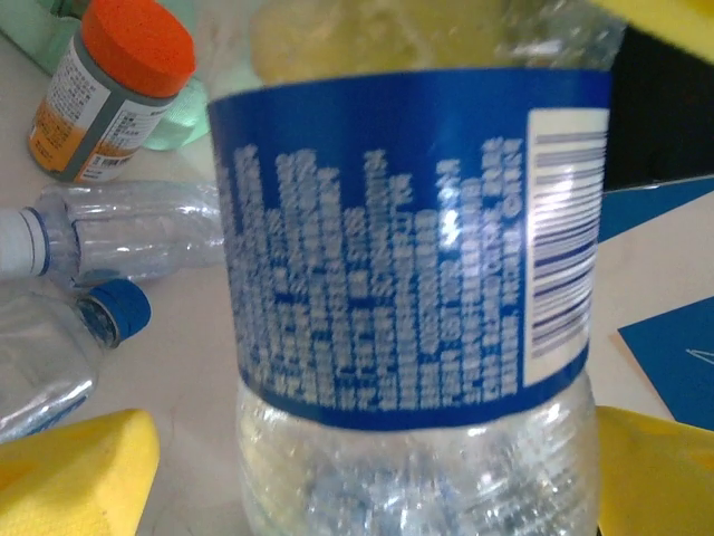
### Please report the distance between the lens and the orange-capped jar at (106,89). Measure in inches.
The orange-capped jar at (106,89) appears at a camera distance of 8.3 inches.

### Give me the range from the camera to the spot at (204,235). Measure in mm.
From the viewpoint of this photo, the spot at (204,235) is 263 millimetres away.

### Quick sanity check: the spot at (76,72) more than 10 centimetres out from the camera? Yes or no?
Yes

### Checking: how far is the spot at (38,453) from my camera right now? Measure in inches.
Along the camera's viewing axis, the spot at (38,453) is 2.8 inches out.

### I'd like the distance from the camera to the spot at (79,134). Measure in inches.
In this image, the depth of the spot at (79,134) is roughly 9.1 inches.

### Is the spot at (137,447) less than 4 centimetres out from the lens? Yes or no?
No

